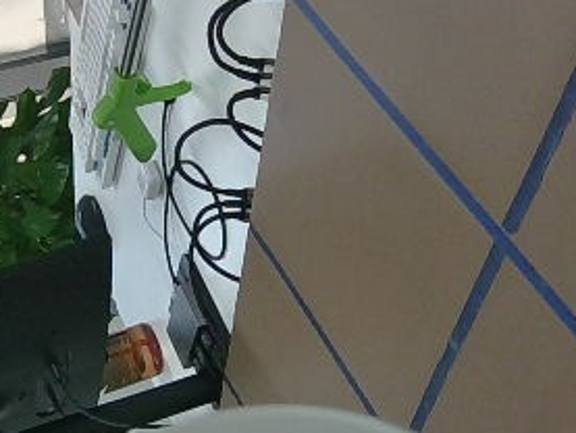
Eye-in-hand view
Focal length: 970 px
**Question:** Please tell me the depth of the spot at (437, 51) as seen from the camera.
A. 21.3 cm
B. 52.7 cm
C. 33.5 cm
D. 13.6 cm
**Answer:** B.

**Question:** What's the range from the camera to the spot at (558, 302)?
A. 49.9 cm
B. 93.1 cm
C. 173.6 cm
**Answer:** A.

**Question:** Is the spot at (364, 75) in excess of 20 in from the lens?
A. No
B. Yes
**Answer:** B.

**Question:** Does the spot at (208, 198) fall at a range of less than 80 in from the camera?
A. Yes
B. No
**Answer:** A.

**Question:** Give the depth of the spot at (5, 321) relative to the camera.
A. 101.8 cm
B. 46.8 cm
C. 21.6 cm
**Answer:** A.

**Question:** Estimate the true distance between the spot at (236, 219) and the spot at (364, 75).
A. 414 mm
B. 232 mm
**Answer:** A.

